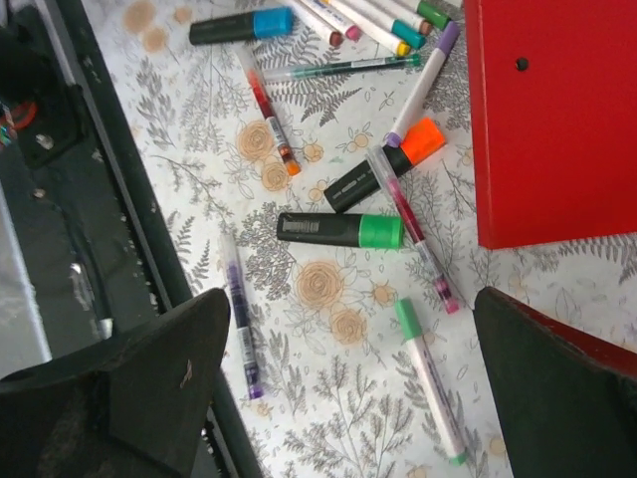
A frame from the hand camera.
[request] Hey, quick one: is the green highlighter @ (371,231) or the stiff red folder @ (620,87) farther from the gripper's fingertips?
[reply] The stiff red folder
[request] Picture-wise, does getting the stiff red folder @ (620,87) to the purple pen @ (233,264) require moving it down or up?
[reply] Down
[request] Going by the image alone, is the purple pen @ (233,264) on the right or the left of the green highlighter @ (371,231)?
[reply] Left
